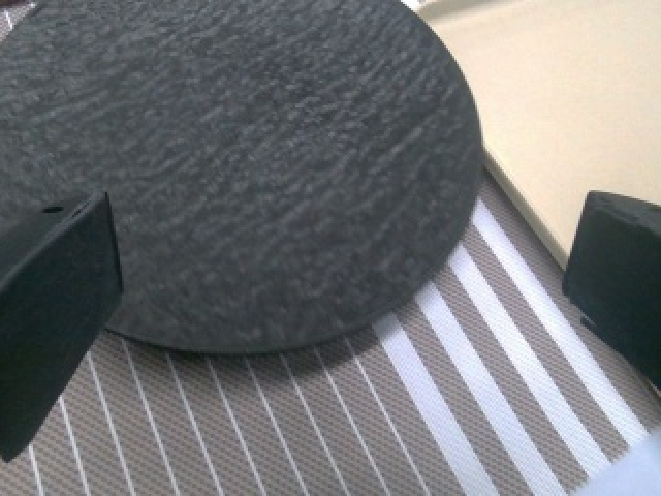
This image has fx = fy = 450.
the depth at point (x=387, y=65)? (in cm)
Roughly 22.0 cm.
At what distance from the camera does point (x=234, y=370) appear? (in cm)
Roughly 16.8 cm.
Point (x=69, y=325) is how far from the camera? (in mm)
Roughly 71 mm.
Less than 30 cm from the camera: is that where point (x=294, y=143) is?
Yes.
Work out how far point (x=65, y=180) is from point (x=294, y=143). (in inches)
Roughly 3.8 in.
